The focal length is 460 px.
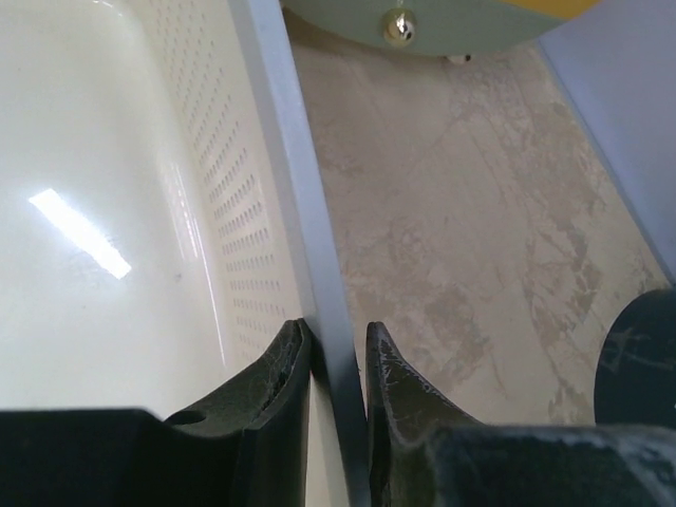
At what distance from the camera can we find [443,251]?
1.213 ft

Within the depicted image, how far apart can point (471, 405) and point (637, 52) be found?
33.7 centimetres

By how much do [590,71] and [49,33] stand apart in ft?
1.437

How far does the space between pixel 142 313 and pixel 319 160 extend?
0.518 ft

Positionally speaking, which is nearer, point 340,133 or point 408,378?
point 408,378

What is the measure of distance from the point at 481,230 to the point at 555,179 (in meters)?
0.103

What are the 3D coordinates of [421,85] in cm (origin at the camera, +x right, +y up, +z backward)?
(7.0, 13.9, -37.2)

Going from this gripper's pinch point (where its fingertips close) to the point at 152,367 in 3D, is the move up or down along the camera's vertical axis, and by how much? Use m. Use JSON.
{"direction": "down", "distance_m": 0.045}

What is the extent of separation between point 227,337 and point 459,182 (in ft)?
0.732

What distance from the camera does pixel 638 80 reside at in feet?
1.287

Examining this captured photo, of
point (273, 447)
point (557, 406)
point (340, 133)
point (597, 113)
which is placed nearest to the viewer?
point (273, 447)

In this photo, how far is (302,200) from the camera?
118mm

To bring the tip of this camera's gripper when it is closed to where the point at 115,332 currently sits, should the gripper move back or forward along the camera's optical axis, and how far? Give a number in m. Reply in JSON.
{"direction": "forward", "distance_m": 0.134}

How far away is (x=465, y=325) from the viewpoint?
373 millimetres

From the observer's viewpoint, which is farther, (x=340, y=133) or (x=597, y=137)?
(x=597, y=137)

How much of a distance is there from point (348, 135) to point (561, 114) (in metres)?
0.228

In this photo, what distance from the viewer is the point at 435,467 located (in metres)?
0.031

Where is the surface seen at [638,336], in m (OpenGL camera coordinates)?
(0.278, -0.077, -0.400)

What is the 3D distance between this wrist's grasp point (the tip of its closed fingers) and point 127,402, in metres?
0.197

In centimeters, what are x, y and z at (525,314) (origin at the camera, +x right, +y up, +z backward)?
(16.8, -5.4, -39.5)

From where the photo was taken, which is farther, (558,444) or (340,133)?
(340,133)

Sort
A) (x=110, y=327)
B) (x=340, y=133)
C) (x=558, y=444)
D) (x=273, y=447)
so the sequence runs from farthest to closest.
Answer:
1. (x=340, y=133)
2. (x=110, y=327)
3. (x=273, y=447)
4. (x=558, y=444)

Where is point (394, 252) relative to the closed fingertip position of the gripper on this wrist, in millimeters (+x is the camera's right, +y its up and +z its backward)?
(42, 26, -206)

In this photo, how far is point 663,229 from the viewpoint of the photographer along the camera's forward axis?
18.31 inches

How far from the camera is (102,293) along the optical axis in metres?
0.281

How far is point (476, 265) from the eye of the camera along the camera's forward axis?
1.247 ft

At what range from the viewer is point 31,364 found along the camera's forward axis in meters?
0.267
